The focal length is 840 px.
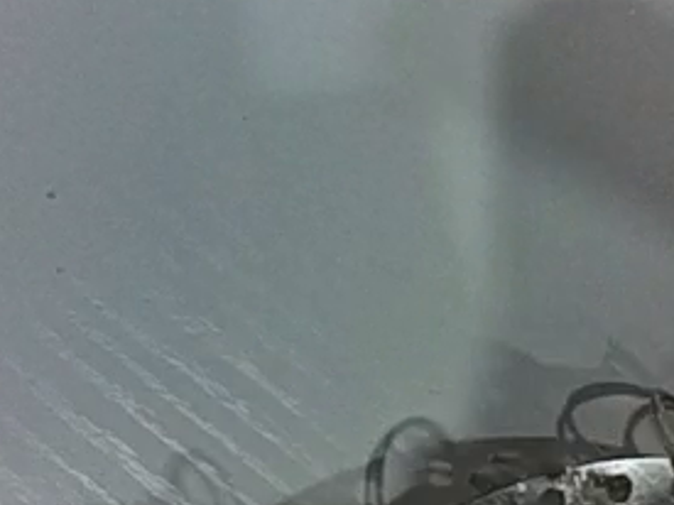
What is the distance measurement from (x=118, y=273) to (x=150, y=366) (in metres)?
0.02

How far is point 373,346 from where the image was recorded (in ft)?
0.45

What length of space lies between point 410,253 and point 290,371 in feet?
0.09

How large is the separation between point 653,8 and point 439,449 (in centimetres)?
9.5

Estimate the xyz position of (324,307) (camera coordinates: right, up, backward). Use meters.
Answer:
(-0.002, -0.009, -0.138)

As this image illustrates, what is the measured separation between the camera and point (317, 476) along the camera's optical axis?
0.13 metres

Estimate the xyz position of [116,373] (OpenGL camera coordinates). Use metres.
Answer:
(-0.036, -0.020, -0.133)

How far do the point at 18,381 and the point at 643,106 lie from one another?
0.12 m

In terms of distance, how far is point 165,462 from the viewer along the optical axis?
0.13 m

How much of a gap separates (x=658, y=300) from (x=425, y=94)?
5.6 centimetres

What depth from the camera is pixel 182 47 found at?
144 millimetres

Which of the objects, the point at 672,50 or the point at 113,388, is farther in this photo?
the point at 672,50

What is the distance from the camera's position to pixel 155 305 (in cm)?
13.6

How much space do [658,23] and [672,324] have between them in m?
0.06

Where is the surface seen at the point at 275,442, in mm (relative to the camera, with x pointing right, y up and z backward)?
(-10, -30, -133)

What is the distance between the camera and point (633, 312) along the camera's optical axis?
14.2 cm

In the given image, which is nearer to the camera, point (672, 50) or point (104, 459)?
point (104, 459)

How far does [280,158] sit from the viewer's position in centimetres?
14.2

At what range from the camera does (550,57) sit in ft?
0.49

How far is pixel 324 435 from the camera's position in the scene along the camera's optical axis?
5.27 inches
